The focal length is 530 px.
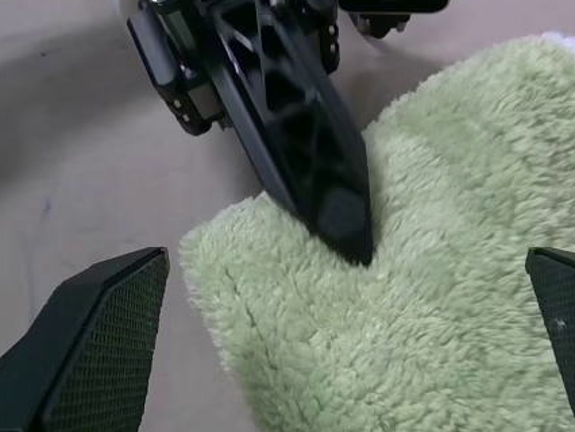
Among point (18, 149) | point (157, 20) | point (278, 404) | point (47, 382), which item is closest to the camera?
point (47, 382)

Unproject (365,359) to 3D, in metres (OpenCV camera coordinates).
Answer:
(0.017, 0.031, 0.114)

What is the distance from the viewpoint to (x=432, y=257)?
12.5 centimetres

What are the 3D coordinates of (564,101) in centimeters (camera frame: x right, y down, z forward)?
(6.8, -2.8, 13.0)

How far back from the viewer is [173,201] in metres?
0.194

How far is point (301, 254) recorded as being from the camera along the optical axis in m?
0.131

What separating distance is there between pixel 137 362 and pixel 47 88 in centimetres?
19.4

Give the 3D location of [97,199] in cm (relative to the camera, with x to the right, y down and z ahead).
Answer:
(-7.1, -0.6, 20.0)

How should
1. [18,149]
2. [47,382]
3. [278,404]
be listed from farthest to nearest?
[18,149], [278,404], [47,382]

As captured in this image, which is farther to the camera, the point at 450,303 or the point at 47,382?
the point at 450,303

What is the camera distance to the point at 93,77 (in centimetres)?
24.1

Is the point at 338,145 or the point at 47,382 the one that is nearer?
the point at 47,382

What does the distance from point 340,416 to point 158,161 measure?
5.13 inches

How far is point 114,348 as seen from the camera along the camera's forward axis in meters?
0.076

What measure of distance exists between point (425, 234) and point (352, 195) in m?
0.020

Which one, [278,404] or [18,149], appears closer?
[278,404]

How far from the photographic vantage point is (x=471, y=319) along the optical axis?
116 millimetres

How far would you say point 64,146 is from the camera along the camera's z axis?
0.716 ft

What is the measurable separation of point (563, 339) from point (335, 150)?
2.53 inches

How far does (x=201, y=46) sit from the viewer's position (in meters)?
0.150

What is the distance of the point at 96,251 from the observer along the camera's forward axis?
18.8 cm

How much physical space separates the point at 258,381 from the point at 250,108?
0.220 ft

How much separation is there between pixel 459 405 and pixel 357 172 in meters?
0.056
